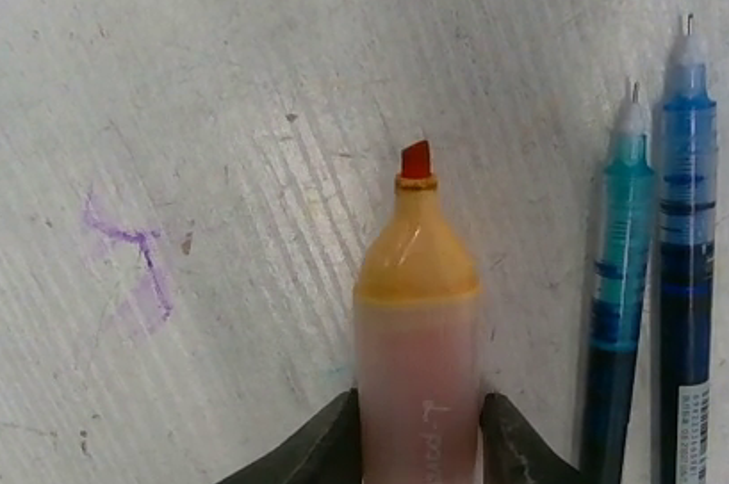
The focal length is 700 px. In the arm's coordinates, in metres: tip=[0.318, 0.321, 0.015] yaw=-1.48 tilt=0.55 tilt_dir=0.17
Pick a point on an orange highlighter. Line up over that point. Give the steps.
Orange highlighter: pixel (417, 294)
Where the gripper would land: (421, 410)
Gap right in the image ≈ 0.002 m
Gap up in the image ≈ 0.030 m
Image right, in the arm's axes = (cos(yaw), sin(yaw)) = (cos(-1.48), sin(-1.48)) = (0.091, -0.996)
Image up, in the arm's axes = (-sin(yaw), cos(yaw)) = (0.996, 0.091)
Move = gap right * image right + gap up * image up = 0.002 * (0.091, -0.996) + 0.030 * (0.996, 0.091) = (0.030, 0.001) m
Target = tip + move = (0.318, 0.321) + (0.030, 0.001) = (0.348, 0.322) m
Length of the move = sqrt(0.030^2 + 0.001^2) = 0.030 m
Lined up before the move (within 0.02 m)? 0.030 >= 0.02, so no
